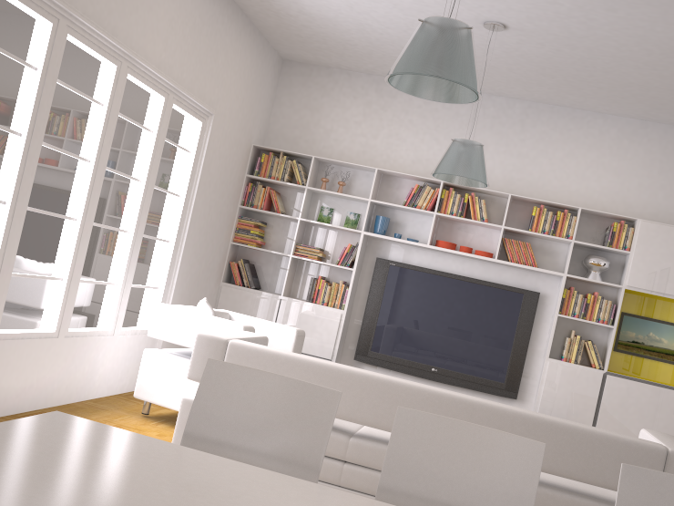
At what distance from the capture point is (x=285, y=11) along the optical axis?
23.5ft

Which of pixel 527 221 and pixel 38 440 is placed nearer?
pixel 38 440

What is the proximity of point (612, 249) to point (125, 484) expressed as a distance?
21.6ft

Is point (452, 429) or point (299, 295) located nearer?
point (452, 429)

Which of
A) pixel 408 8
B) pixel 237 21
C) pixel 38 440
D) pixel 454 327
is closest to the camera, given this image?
pixel 38 440

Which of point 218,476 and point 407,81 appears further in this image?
point 407,81

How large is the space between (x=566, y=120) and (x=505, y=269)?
1620 millimetres

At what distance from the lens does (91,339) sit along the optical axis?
19.4ft

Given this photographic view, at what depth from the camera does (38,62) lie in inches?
186

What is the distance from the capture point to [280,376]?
271 centimetres

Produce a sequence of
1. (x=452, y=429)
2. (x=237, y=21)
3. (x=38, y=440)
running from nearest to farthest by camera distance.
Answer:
(x=38, y=440) → (x=452, y=429) → (x=237, y=21)

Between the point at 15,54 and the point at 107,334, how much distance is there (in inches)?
93.7

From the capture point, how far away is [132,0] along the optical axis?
5507 mm

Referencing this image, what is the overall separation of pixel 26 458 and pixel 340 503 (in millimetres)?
766

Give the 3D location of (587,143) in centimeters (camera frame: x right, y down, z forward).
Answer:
(251, -109, 808)

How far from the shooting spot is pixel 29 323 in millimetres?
5192

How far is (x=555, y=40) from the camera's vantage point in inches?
251

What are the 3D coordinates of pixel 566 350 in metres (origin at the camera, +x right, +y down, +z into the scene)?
(2.17, 0.92, 7.63)

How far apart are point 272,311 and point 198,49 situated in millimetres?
2769

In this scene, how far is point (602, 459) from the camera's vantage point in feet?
12.6

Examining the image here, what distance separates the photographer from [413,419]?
258cm

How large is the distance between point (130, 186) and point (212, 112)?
4.32ft

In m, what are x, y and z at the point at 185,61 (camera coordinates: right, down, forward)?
(-1.21, -1.53, 6.48)
